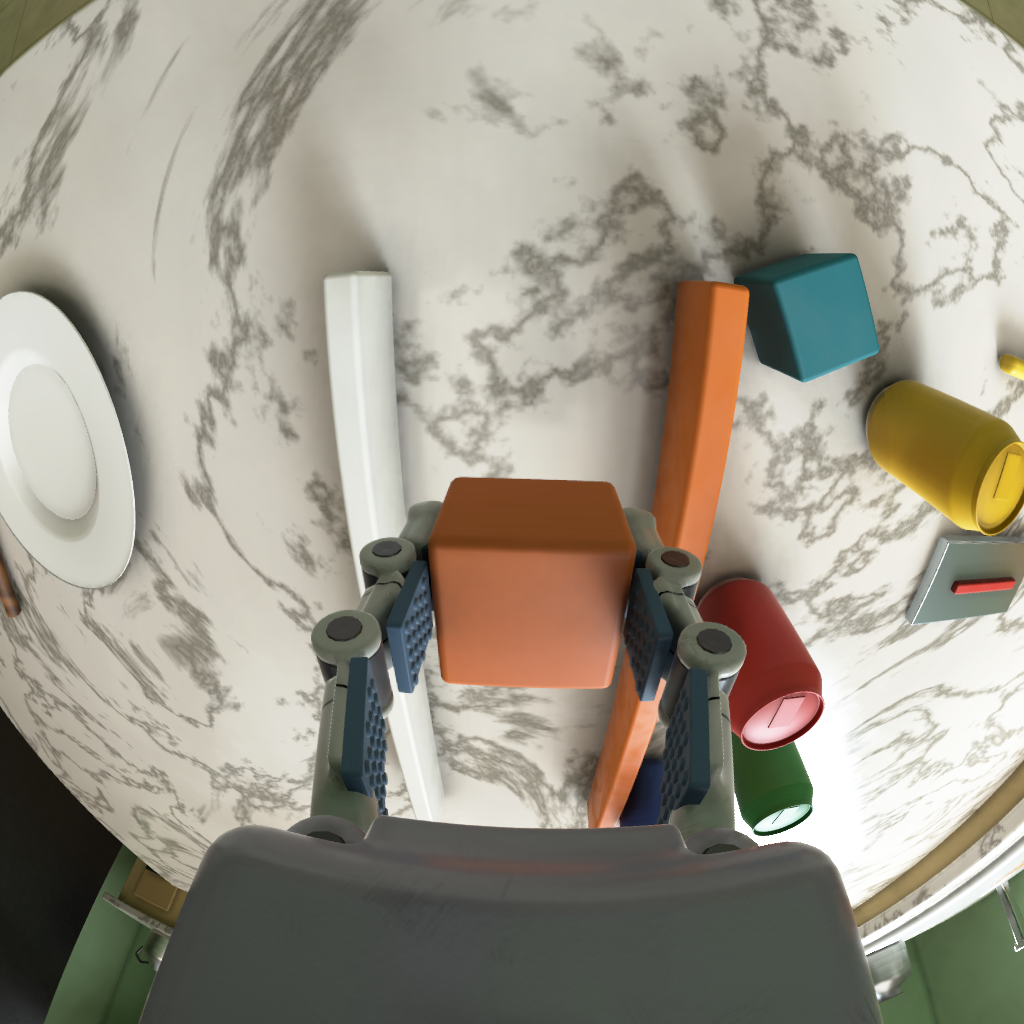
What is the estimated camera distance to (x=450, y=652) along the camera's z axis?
126mm

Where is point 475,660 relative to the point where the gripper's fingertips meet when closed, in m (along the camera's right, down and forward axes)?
(-0.015, 0.025, -0.012)

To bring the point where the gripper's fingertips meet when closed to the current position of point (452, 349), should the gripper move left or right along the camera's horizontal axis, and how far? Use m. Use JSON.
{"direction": "left", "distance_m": 0.036}

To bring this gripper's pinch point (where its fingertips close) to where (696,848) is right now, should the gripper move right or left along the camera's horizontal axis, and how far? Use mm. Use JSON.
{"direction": "right", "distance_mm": 20}

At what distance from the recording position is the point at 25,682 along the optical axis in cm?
46.4

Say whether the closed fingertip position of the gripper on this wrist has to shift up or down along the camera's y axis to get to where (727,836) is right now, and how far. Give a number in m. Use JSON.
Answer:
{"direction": "down", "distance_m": 0.031}

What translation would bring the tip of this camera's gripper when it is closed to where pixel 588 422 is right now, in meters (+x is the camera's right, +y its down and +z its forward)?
(0.035, -0.063, 0.112)

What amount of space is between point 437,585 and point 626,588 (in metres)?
0.05

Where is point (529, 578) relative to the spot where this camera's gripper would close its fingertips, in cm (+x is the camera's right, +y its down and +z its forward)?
(-0.1, 0.1, -2.5)

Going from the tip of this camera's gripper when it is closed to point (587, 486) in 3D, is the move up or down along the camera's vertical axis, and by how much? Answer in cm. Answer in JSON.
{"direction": "up", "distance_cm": 2.3}

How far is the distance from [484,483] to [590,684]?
0.215 ft

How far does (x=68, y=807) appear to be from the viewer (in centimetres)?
124.2

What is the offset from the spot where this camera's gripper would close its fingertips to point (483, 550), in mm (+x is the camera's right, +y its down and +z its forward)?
(-12, -6, -28)

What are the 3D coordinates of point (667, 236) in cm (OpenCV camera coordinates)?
(7.7, -13.7, 20.4)

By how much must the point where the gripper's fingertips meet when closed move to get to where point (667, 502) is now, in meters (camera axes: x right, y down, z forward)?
(0.074, -0.020, 0.098)

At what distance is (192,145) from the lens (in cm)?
17.9

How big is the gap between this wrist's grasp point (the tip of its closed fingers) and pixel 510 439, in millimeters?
131

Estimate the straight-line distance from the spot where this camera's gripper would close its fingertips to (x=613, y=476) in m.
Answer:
0.14

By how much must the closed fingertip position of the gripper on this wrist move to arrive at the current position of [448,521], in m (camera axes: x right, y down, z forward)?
(-0.021, -0.013, -0.021)

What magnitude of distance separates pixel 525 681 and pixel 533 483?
0.187 feet
